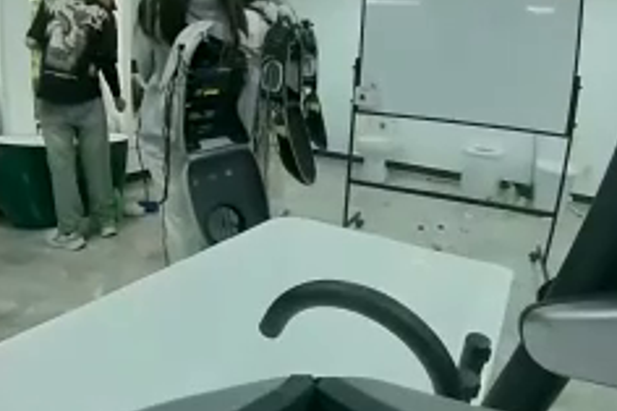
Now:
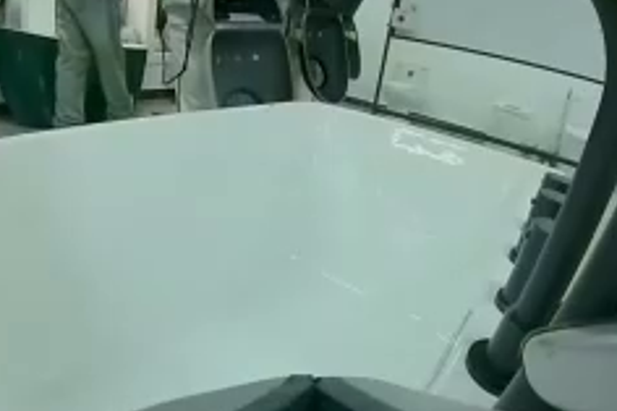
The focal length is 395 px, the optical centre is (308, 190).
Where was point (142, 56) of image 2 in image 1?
[124, 145]
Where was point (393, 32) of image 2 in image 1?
[357, 109]
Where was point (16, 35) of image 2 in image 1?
[4, 146]
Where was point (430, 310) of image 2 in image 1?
hidden
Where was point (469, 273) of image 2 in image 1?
hidden
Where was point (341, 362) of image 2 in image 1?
out of view
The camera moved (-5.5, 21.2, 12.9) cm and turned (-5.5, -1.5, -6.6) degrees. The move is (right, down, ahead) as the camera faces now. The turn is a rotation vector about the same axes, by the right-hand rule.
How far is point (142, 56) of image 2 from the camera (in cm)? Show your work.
Match in image 1: (124, 145)
Lens distortion: too large to triangulate
Depth ≈ 254.7 cm
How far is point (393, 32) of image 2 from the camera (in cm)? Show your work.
Match in image 1: (357, 109)
Lens distortion: too large to triangulate
Depth ≈ 200.9 cm
